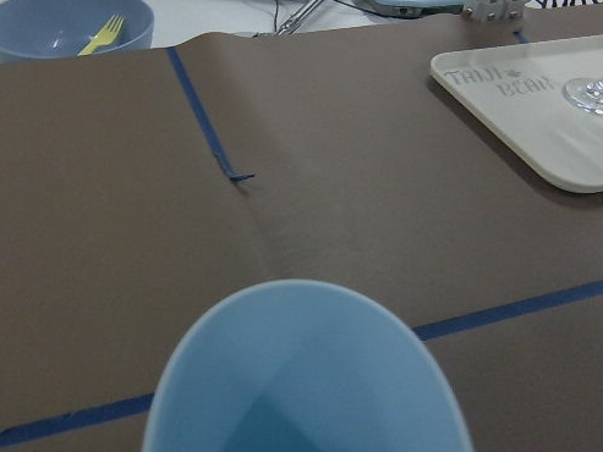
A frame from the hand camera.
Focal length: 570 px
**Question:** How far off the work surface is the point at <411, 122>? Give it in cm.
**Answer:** It's 0.0 cm up.

